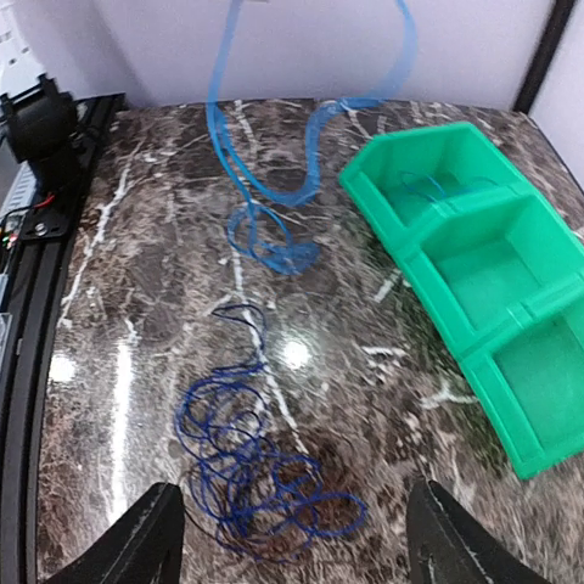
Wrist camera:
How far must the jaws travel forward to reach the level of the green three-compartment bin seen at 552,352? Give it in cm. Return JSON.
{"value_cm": 25.2}
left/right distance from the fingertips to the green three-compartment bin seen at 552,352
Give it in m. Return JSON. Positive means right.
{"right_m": 0.269}
